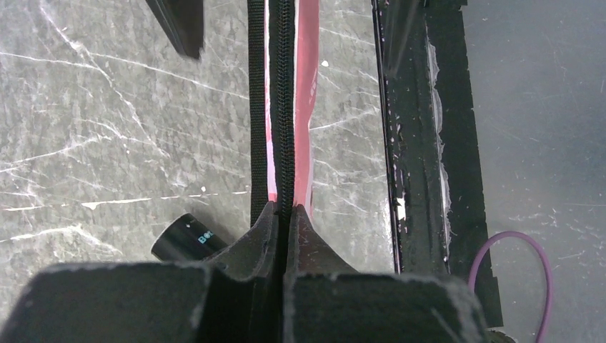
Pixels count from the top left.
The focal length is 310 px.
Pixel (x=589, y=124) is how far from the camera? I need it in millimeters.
Looks like 417 mm.
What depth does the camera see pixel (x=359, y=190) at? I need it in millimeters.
425 mm.
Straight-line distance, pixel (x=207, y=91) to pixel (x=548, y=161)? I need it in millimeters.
It comes to 481 mm.
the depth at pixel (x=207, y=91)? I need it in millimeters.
The camera is 437 mm from pixel (x=207, y=91).
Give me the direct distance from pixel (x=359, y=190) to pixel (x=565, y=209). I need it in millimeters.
Roughly 279 mm in a straight line.
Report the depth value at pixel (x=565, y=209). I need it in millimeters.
Its depth is about 412 mm.
